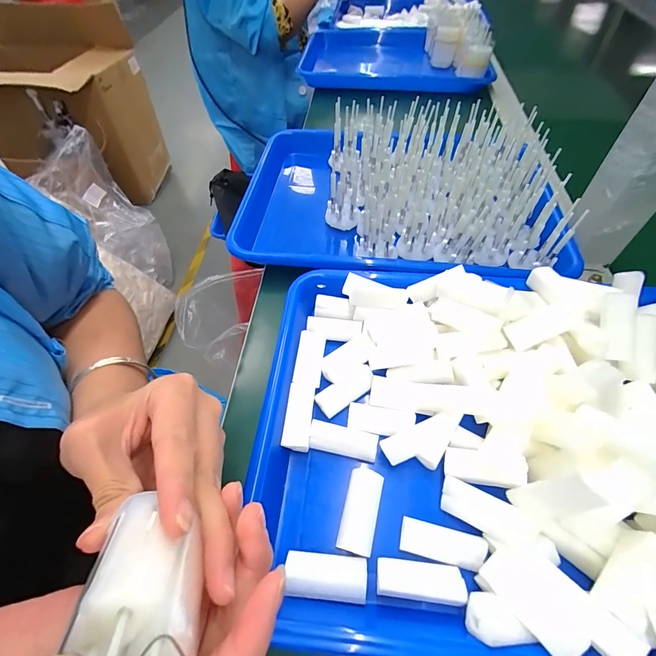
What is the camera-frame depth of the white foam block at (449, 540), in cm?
20.2
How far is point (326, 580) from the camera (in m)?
0.190
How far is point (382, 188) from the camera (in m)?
0.338
